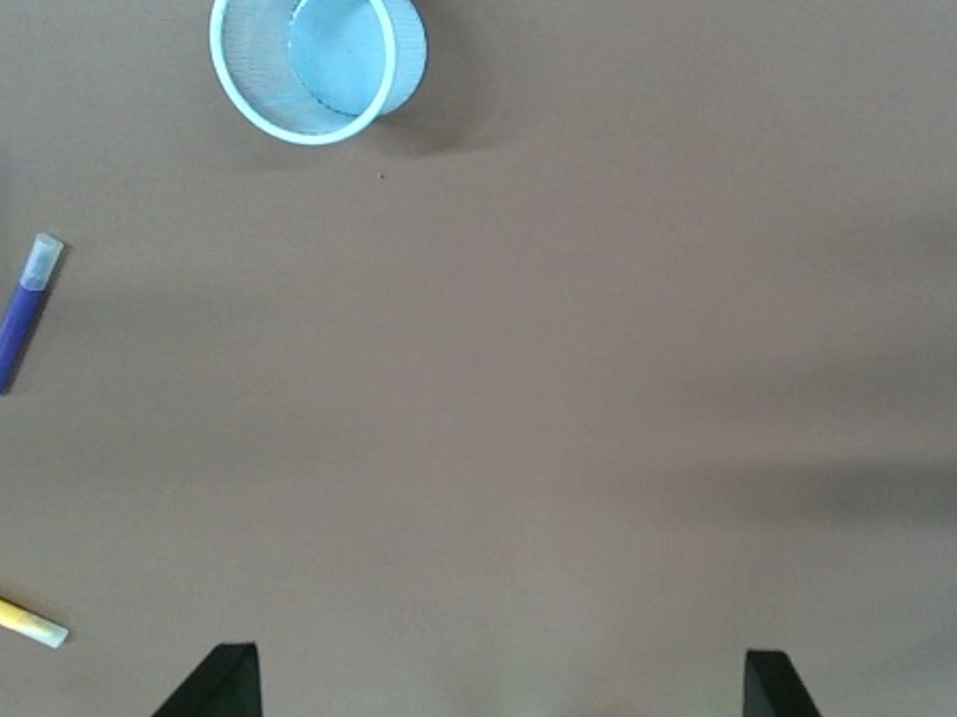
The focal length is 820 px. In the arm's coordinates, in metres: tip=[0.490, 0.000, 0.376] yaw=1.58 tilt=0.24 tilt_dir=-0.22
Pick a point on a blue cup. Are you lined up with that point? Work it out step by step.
Blue cup: pixel (310, 45)
Spot straight below the gripper: (573, 257)
Gap right in the image ≈ -0.152 m
Gap up in the image ≈ 0.128 m
Image right, in the arm's axes = (cos(yaw), sin(yaw)) = (cos(1.58), sin(1.58)) = (-0.009, 1.000)
Image up, in the arm's axes = (-sin(yaw), cos(yaw)) = (-1.000, -0.009)
Move = gap right × image right + gap up × image up = -0.152 × (-0.009, 1.000) + 0.128 × (-1.000, -0.009) = (-0.127, -0.153) m
New position = tip + move = (0.490, 0.000) + (-0.127, -0.153) = (0.363, -0.153) m
Length of the move = √((-0.127)² + (-0.153)²) = 0.199 m
Lined up (within 0.02 m)? 0.199 ≥ 0.02, so no
